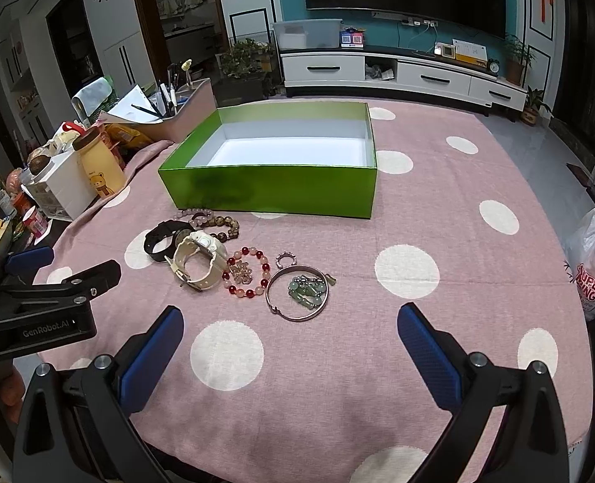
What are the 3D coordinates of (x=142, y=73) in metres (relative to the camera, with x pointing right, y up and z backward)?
(-1.640, 1.776, -1.911)

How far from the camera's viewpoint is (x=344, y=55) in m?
1.424

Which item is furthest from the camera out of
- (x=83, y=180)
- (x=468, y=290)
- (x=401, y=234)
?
(x=83, y=180)

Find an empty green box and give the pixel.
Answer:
[270,190]

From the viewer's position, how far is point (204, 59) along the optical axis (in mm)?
2812

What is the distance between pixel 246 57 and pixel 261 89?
37.8 cm

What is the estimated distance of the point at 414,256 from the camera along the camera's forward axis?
0.261 m

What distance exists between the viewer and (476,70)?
122.6 cm

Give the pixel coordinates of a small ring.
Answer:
(287, 258)

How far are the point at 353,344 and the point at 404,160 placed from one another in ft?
0.994

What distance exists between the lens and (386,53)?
1358 millimetres

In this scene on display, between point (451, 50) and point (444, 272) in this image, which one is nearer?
point (444, 272)

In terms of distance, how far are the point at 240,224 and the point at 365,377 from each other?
0.227 meters

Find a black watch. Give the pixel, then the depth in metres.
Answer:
(162, 240), 0.315 metres

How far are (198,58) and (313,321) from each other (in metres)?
3.842

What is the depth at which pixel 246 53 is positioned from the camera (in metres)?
1.565

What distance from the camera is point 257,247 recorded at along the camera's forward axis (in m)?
0.291

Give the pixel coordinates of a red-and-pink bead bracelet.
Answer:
(247,273)

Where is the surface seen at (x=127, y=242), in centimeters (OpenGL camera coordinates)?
(-25.1, -0.4, -31.8)

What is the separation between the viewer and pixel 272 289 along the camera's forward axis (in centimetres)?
25.5

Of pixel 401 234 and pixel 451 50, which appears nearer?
pixel 401 234

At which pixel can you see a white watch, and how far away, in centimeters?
(197,263), 28.5 centimeters
